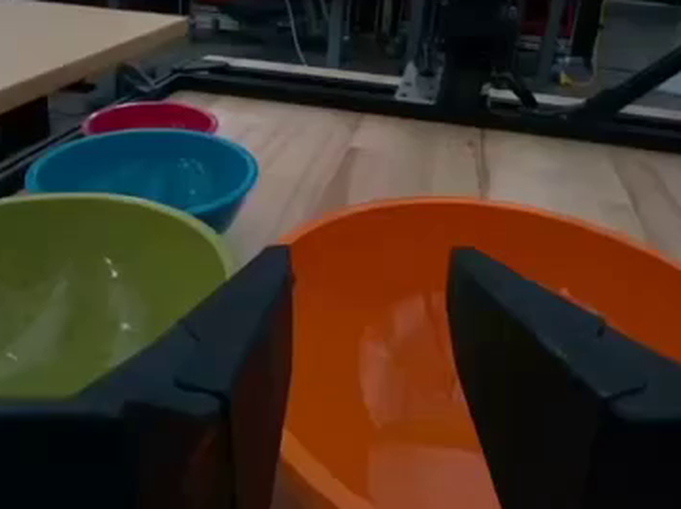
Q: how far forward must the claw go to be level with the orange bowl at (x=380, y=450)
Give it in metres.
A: 0.134 metres.
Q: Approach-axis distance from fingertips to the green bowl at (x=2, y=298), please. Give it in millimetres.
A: 191 millimetres.
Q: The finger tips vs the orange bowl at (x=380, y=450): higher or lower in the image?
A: Higher.
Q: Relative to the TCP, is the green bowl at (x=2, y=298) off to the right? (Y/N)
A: N.
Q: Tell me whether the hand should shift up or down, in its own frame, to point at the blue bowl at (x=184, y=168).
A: Down.
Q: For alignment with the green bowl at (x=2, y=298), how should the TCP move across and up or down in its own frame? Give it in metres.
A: Left: 0.186 metres; down: 0.122 metres.
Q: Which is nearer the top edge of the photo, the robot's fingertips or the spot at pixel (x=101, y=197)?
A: The spot at pixel (x=101, y=197).
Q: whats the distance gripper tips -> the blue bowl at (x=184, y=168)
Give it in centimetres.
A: 38.0 centimetres.
